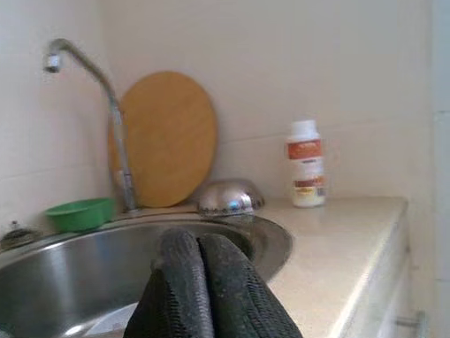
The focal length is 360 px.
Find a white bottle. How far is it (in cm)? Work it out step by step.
Position in the image: (303, 142)
Endpoints: (301, 121), (310, 206)
Size in pixels = √((310 - 301)² + (206 - 121)²) = 85 px
Actual size ≈ 12.9 cm
Distance = focal length · actual size / size in pixels = 360 · 12.9 / 85 = 54.6 cm
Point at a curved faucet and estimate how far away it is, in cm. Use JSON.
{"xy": [59, 45], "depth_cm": 55.8}
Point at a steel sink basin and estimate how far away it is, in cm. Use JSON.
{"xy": [73, 287], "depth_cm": 59.5}
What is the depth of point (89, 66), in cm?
66.4
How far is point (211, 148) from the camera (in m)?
0.693
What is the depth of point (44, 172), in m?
0.715
